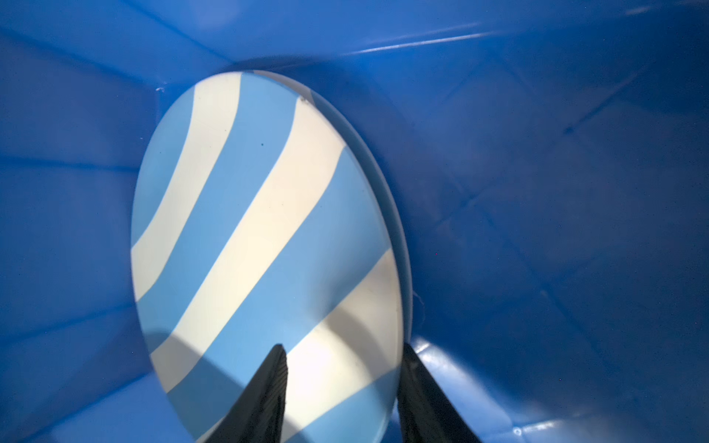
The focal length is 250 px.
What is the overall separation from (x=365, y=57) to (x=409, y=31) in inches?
0.82

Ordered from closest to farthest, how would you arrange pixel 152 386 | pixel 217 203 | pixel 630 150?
pixel 630 150 < pixel 217 203 < pixel 152 386

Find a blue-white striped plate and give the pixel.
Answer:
(260,237)

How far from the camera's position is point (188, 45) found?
4.91 inches

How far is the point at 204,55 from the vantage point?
5.23 inches

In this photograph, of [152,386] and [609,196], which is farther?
[152,386]

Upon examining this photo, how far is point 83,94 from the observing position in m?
0.16

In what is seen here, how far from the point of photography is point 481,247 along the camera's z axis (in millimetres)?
96

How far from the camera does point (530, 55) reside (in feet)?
0.28

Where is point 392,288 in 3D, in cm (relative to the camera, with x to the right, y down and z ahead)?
(1.9, 2.6, 9.3)

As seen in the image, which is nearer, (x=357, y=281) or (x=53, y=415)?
(x=357, y=281)

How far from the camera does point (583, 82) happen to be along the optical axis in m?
0.08

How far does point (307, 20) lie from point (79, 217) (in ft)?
0.62

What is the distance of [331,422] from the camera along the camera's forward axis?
11.0 cm

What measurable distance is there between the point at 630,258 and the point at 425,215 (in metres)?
0.06

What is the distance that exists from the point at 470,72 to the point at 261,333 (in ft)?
0.49

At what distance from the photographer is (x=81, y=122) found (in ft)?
0.53

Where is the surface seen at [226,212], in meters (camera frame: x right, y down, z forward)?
(-0.065, -0.002, 0.142)
